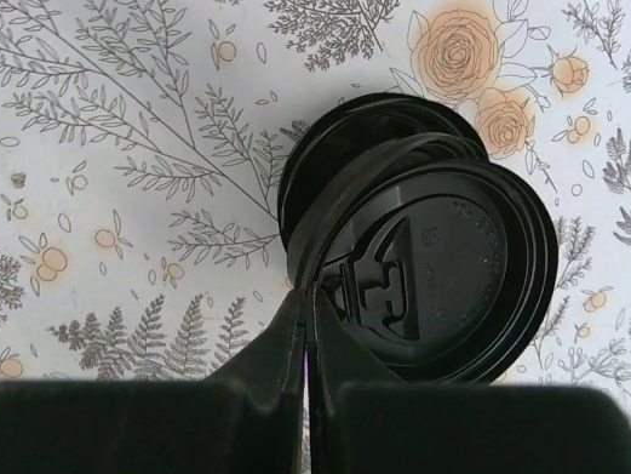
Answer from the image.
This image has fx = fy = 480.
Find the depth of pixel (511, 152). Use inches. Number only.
9.0
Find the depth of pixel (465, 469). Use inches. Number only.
1.2
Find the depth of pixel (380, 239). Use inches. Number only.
6.7
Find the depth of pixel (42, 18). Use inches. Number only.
7.1
